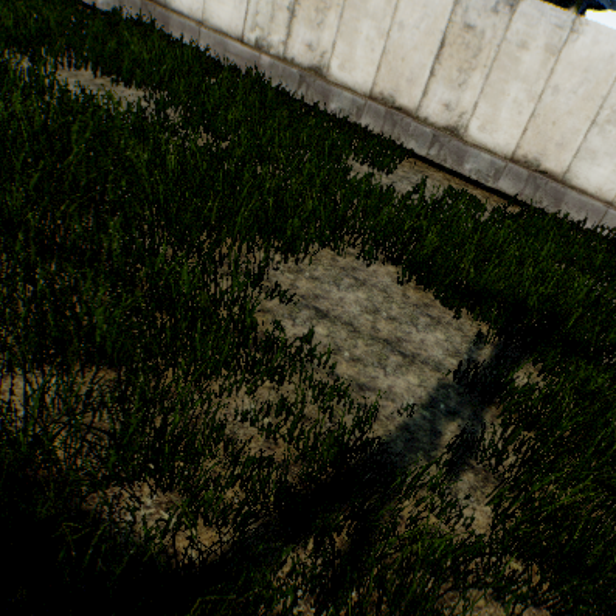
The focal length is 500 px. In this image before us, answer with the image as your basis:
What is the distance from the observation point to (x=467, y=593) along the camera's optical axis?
286cm

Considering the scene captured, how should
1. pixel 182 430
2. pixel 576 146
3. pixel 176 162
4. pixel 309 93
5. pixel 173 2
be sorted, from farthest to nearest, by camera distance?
pixel 173 2, pixel 309 93, pixel 576 146, pixel 176 162, pixel 182 430

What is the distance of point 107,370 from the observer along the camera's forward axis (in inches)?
148

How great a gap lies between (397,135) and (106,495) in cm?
1103

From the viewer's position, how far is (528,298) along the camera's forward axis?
5.98 metres

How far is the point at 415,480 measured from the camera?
3.32 metres

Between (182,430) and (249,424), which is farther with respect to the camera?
(249,424)

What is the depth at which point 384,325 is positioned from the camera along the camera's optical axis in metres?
5.23

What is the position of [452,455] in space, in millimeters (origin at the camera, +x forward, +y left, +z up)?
(3601, -1095, -1118)

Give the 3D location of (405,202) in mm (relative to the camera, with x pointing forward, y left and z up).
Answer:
(8300, -1672, 1771)

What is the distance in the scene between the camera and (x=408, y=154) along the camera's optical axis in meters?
11.6

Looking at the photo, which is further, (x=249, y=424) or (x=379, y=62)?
(x=379, y=62)

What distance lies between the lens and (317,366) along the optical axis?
4.36 meters

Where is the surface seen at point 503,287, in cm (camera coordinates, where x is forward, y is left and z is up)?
(577, -238, 24)

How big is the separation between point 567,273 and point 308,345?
5.63m

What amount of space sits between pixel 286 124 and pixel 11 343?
7.55 metres

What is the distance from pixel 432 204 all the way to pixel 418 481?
6.00 m

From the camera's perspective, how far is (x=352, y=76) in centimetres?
1204

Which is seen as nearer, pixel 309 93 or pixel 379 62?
pixel 379 62

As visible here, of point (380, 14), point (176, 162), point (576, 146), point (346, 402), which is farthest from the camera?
point (380, 14)

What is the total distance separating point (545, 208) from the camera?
427 inches

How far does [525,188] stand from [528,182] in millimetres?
150

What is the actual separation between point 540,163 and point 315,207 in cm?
669
